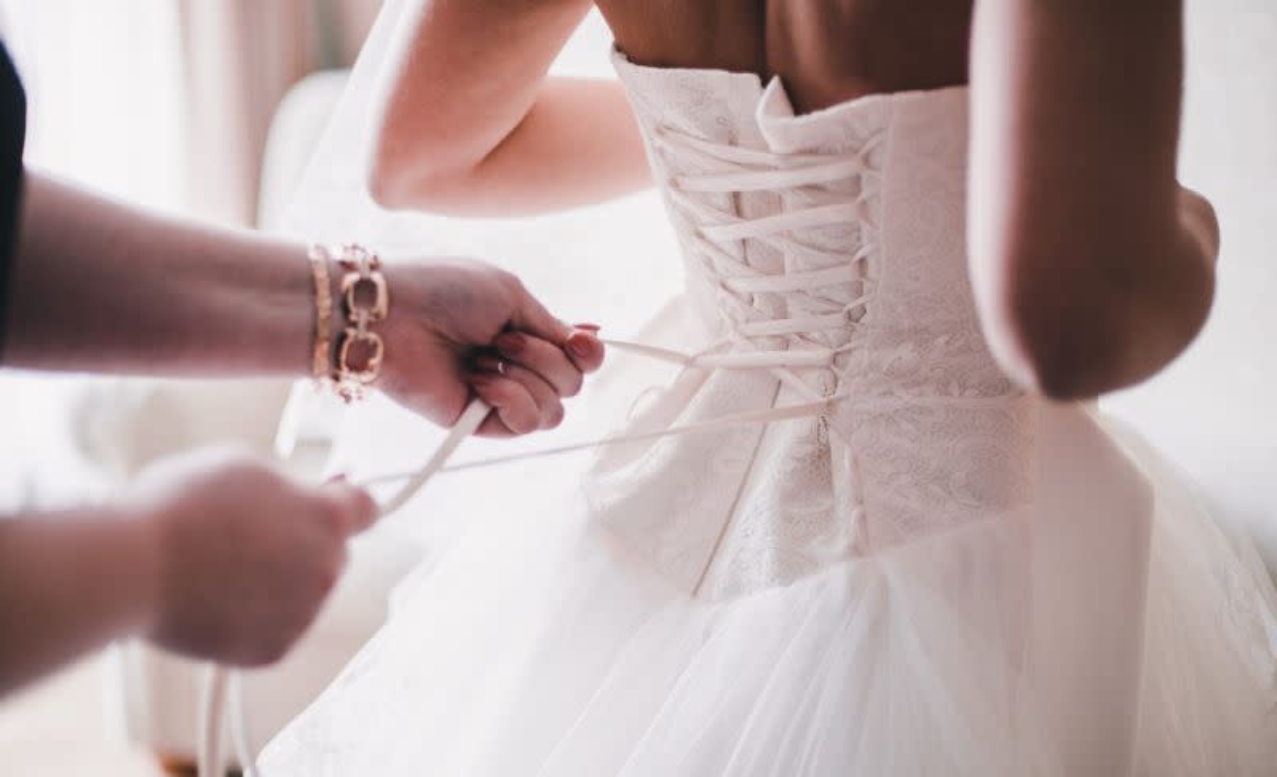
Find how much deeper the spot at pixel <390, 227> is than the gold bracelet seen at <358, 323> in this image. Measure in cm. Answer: 29.3 cm
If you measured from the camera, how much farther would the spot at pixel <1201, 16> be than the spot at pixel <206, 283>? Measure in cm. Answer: 27.4 cm
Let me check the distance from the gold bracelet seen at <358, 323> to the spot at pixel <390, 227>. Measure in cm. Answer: 30.4 cm
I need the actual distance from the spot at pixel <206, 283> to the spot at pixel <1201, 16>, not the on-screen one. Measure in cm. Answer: 64.5 cm
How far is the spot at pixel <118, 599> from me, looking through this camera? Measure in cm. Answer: 56.6 cm
